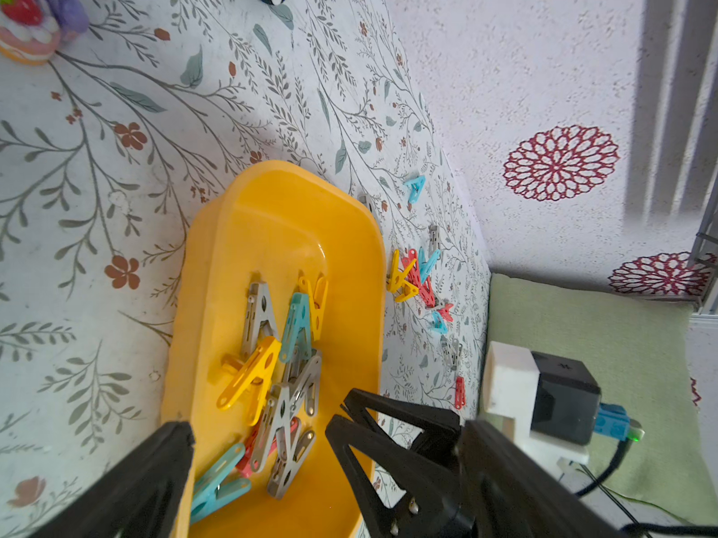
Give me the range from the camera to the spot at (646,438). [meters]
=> It's 0.625 m away.
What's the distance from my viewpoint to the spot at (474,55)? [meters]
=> The spot at (474,55) sits about 0.483 m away.
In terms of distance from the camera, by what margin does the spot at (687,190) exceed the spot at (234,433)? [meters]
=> It's 0.357 m farther away.
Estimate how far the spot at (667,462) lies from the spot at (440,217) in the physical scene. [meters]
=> Looks like 0.595 m.
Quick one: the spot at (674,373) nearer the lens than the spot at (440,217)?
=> nope
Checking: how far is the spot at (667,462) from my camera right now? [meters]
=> Approximately 0.610 m.
